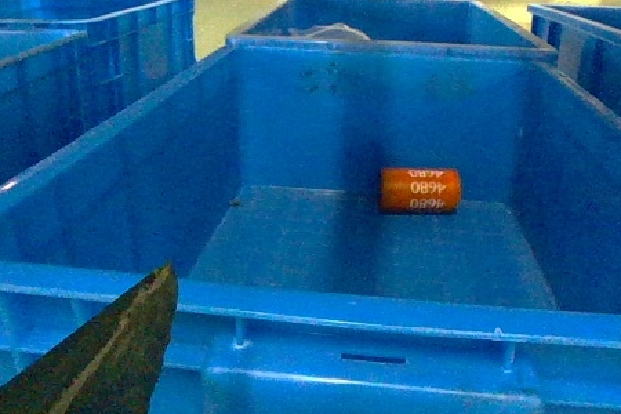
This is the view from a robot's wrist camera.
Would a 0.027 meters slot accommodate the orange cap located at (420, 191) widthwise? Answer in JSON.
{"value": false}
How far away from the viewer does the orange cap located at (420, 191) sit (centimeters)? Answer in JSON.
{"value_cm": 54.1}
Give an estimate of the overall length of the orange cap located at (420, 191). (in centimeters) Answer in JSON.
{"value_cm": 8.0}
